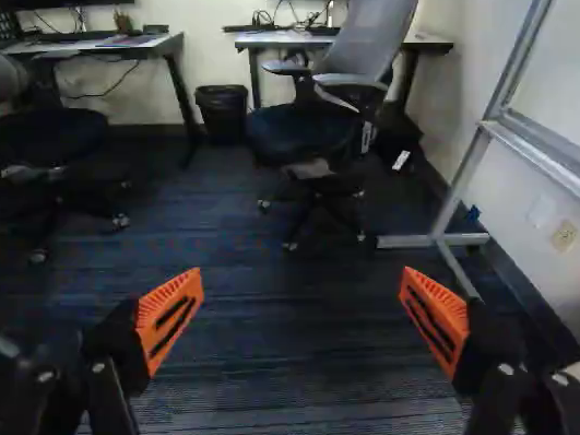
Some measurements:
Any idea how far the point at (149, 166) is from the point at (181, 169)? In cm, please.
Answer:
25.1 cm
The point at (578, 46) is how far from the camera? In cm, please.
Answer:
73.6 cm
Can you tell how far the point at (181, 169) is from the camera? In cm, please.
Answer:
184.9 cm
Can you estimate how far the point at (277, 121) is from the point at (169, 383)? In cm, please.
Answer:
105.1 cm
